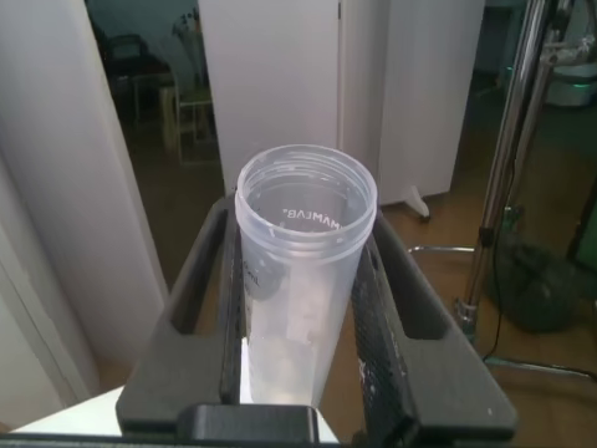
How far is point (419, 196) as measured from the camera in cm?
187.1

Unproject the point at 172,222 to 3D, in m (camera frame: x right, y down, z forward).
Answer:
(-0.637, -0.009, 1.984)

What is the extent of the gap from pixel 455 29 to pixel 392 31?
25.1cm

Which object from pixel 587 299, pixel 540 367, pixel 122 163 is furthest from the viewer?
pixel 587 299

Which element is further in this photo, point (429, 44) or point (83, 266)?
point (429, 44)

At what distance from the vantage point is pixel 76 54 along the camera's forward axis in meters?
0.713

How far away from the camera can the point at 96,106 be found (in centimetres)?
76.4

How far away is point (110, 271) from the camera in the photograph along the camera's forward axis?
3.237 ft

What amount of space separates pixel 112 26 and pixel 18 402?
8.411 feet

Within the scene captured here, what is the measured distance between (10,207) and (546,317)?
1.453 m

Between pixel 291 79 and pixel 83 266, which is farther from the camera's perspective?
pixel 291 79

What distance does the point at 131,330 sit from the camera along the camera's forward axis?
110.7 centimetres

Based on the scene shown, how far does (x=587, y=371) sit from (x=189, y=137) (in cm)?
233.9

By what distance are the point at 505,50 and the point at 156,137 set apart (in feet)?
8.046

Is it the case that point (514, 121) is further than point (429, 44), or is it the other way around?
point (429, 44)

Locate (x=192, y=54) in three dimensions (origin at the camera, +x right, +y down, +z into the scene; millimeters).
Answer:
(-761, -1210, 2826)

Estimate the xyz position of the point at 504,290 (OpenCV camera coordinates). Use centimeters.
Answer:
(65.7, 21.5, 135.6)

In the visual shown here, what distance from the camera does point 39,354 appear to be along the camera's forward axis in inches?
31.89

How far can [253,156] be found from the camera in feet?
4.330

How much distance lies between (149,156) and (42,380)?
2008 mm

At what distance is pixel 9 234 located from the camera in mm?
703

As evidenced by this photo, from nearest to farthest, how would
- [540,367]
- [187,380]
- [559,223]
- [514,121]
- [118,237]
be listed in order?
[187,380], [514,121], [118,237], [540,367], [559,223]

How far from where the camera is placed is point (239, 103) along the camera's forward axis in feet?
3.989
